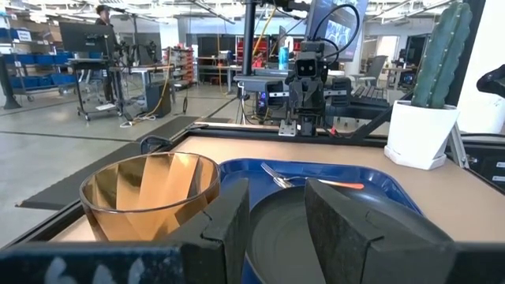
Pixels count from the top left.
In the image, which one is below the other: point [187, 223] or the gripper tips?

Point [187, 223] appears below the gripper tips in the image.

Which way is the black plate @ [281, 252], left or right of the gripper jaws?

Right for the black plate @ [281, 252].

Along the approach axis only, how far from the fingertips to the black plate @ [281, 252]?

Roughly 0.144 m ahead of the tips.

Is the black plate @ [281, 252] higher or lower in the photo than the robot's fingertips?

The black plate @ [281, 252] is lower in the photo.

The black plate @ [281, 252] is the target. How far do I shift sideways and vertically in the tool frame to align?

It's 0.021 m right and 0.169 m down.

